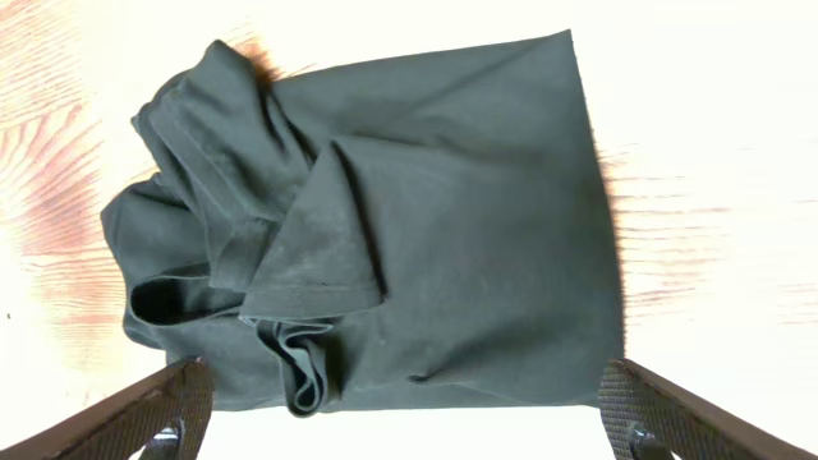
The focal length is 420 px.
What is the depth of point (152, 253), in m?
0.300
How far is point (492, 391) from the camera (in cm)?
25.4
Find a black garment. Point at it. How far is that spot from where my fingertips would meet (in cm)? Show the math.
Where the fingertips would meet: pixel (404, 380), depth ≈ 9.5 cm
Black garment: pixel (362, 238), depth ≈ 24.8 cm
Ahead = object depth − fingertip depth = 24.8 − 9.5 = 15.3 cm
Right of the fingertips ≈ -2.5 cm
Down from the fingertips ≈ -2.9 cm
Total distance = √(ahead² + right² + down²) = √(15.3² + (-2.5)² + (-2.9)²) = 15.8 cm
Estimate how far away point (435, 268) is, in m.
0.246
